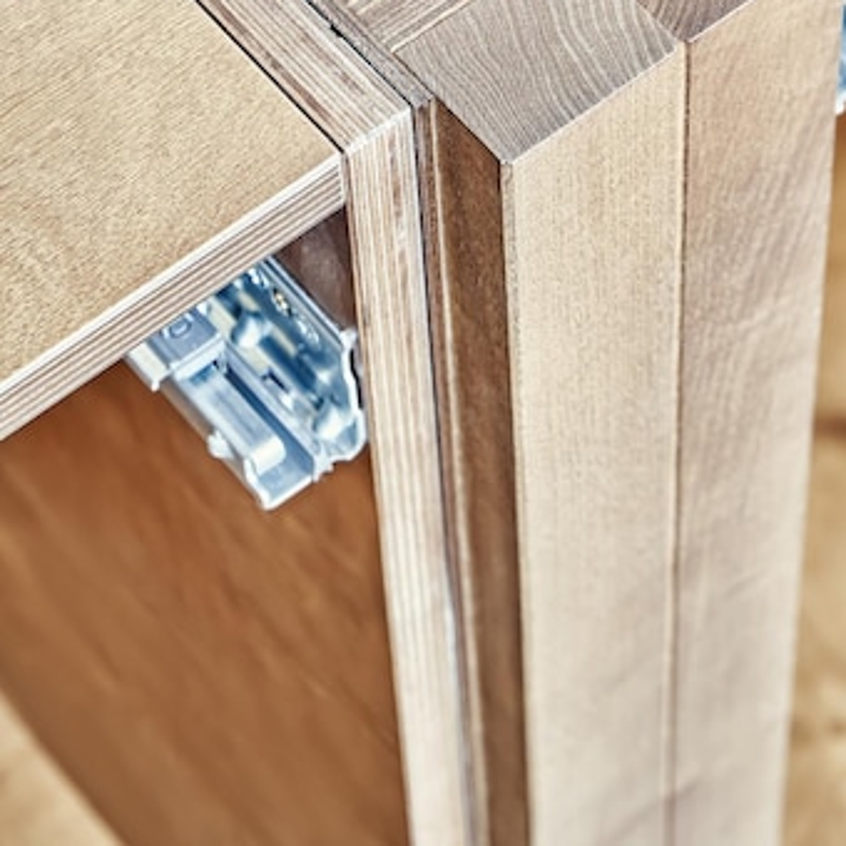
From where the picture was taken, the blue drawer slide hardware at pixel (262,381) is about 1013mm away.
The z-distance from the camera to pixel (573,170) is 905mm.
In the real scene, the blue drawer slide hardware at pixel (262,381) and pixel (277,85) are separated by 132mm, point to point.
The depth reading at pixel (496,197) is 899mm.
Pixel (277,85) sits 903mm from the camera.
